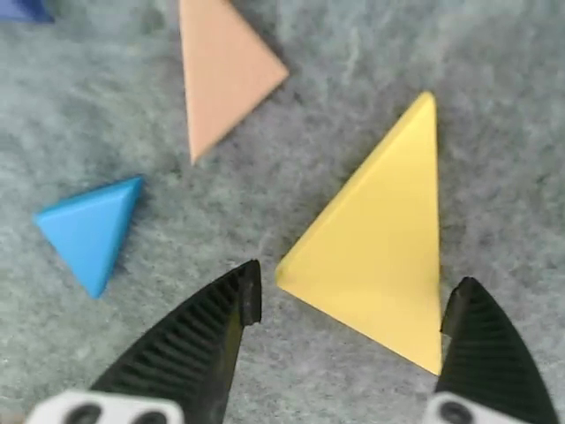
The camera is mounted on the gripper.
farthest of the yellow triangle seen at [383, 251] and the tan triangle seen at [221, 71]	The yellow triangle.
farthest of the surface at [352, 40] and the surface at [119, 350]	The surface at [119, 350].
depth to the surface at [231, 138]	11.1 cm.
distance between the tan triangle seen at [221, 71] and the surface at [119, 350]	11.5 cm.
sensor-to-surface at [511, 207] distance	11.4 cm.
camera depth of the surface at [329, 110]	10.5 cm.
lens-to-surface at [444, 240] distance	12.1 cm.
